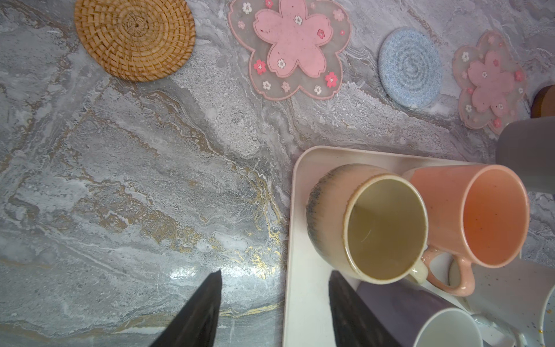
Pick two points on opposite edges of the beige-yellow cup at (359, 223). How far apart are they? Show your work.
Physical size ≈ 10.4 cm
Edges: (307, 223), (427, 224)
Size in the image = √((427 - 307)² + (224 - 223)²) = 120 px
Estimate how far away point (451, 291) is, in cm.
18.8
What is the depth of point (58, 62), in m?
0.187
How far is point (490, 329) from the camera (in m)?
0.241
